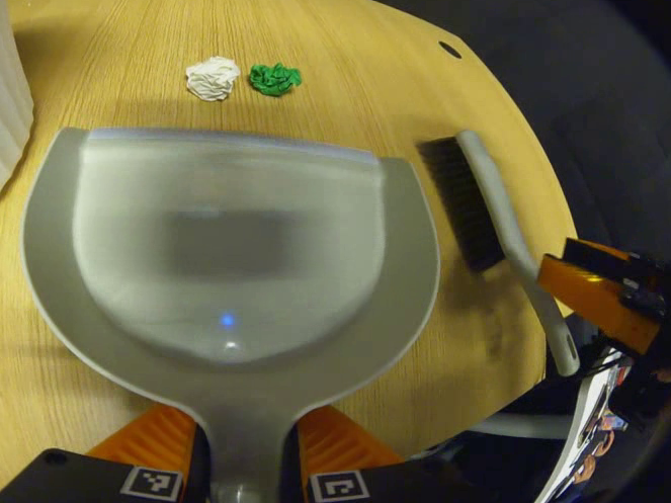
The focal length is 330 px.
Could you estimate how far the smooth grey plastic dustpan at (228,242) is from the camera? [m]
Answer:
0.149
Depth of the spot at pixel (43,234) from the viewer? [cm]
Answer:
9.1
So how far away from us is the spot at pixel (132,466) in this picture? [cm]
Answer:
5.4
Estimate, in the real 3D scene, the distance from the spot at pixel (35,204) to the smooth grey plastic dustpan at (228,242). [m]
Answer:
0.093
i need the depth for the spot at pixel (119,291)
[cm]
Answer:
11.9
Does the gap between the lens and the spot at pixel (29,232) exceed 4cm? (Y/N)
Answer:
Y
